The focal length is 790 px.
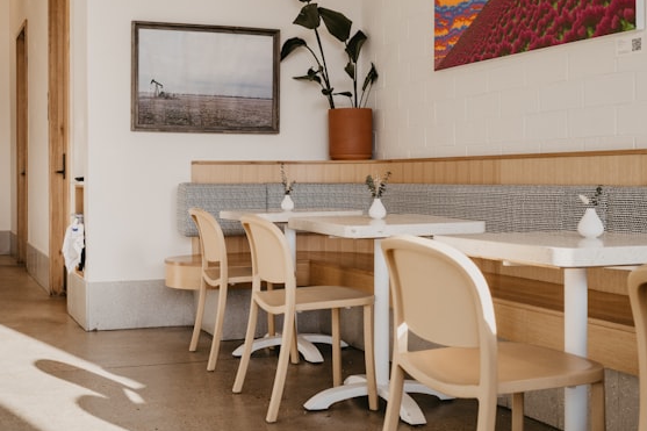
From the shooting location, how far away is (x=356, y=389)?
3.51 meters

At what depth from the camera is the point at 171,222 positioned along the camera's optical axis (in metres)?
5.25

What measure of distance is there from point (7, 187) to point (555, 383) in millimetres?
8791

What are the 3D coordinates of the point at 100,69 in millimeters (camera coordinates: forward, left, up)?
(5010, 1447, 952)

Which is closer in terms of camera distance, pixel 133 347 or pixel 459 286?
pixel 459 286

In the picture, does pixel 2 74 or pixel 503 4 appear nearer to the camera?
pixel 503 4

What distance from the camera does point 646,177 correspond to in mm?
3593

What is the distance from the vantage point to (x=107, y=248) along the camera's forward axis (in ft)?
16.7

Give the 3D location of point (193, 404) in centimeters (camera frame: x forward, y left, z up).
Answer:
(346, 57, -83)

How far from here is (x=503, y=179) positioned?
443 centimetres

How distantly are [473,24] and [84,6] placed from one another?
2.48m

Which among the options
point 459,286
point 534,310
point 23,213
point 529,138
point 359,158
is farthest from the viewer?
point 23,213

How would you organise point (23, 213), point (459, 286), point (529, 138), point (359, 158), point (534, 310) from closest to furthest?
1. point (459, 286)
2. point (534, 310)
3. point (529, 138)
4. point (359, 158)
5. point (23, 213)

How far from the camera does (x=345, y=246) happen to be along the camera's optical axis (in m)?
5.56

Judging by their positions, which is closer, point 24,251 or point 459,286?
point 459,286

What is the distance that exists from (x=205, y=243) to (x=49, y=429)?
158 cm

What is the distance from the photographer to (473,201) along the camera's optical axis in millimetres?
4563

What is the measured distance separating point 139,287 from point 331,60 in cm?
213

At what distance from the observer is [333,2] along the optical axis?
18.9 feet

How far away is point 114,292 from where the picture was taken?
5094 millimetres

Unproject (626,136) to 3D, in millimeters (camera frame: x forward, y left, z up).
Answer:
(3788, -1362, 362)

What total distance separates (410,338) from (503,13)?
187 cm

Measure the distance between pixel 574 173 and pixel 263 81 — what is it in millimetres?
2356
